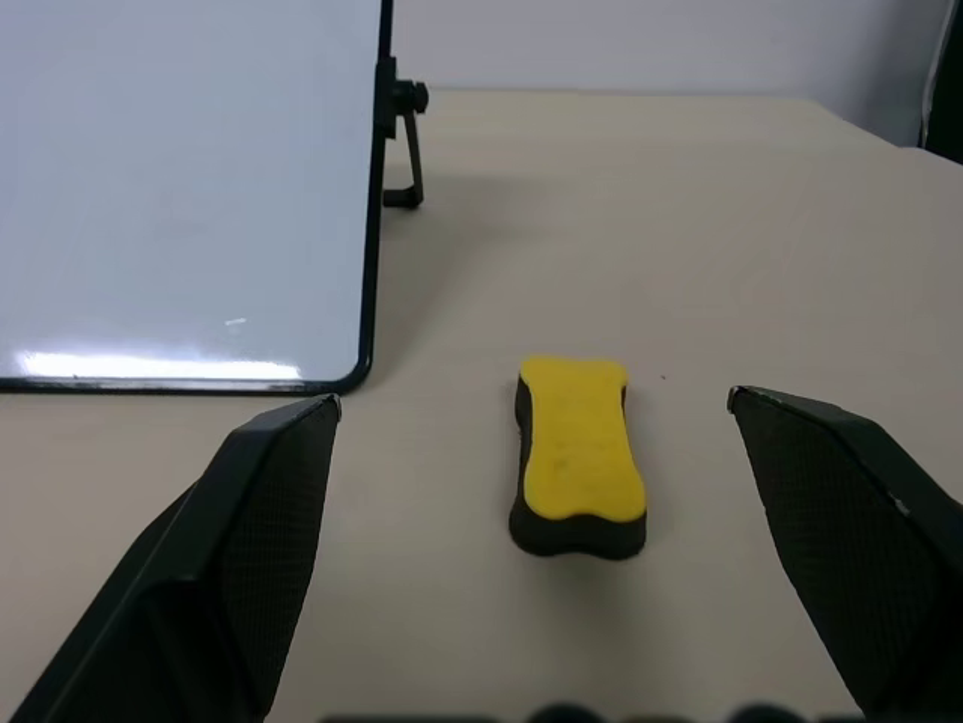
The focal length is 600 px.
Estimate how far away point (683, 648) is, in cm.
15.1
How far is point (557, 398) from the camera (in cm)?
20.1
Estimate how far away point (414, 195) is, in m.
0.353
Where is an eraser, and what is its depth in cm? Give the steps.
Location: (580, 497)
Edge pixels: (521, 455), (634, 461)
Span in pixels = sqrt((634 - 521)^2 + (461 - 455)^2) = 113 px
Actual span: about 3.4 cm
Distance from the camera = focal length * actual span / span in pixels = 600 * 3.4 / 113 = 18.1 cm
